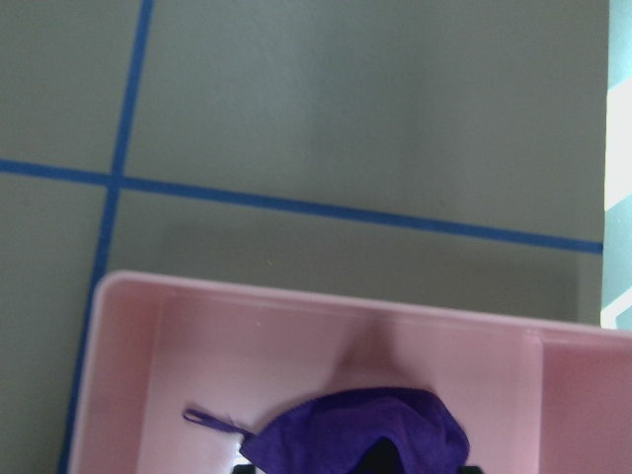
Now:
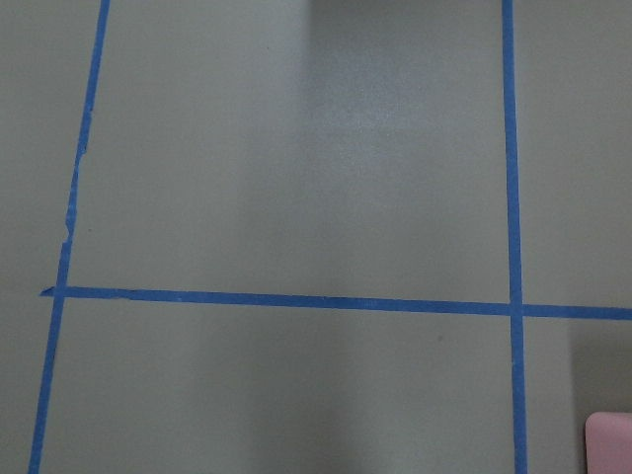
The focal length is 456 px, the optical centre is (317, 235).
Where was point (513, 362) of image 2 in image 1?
[101, 235]
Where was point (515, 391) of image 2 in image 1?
[96, 264]
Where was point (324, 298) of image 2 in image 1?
out of view
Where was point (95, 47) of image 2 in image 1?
out of view
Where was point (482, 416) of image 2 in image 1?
[55, 286]
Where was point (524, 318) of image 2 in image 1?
[122, 191]
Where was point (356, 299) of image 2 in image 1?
out of view
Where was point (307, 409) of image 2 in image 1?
out of view
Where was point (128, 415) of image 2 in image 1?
out of view
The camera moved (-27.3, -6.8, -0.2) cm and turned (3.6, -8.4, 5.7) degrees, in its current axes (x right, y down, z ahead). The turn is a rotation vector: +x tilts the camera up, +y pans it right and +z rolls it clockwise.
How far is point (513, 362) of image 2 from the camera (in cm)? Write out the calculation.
Match in image 1: (101, 235)
Lens distortion: small
Corrected for the turn = (101, 235) rotated by (-3.6, 8.4, -5.7) degrees = (180, 280)
Disparity in x = 180 - 513 = -333 px
Pixels from centre = 180 - 317 = -137 px
Depth = (focal length * move right - pixels from centre * move ahead) / disparity = (456 * (-27.3) - (-137) * (-0.2)) / (-333) = (-12448.8 - 27.4) / (-333) = -12476.2 / (-333) = 37.5 cm
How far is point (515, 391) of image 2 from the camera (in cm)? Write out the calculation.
Match in image 1: (96, 264)
Lens distortion: small
Corrected for the turn = (96, 264) rotated by (-3.6, 8.4, -5.7) degrees = (177, 308)
Disparity in x = 177 - 515 = -338 px
Pixels from centre = 177 - 317 = -140 px
Depth = (focal length * move right - pixels from centre * move ahead) / disparity = (456 * (-27.3) - (-140) * (-0.2)) / (-338) = (-12448.8 - 28) / (-338) = -12476.8 / (-338) = 36.9 cm
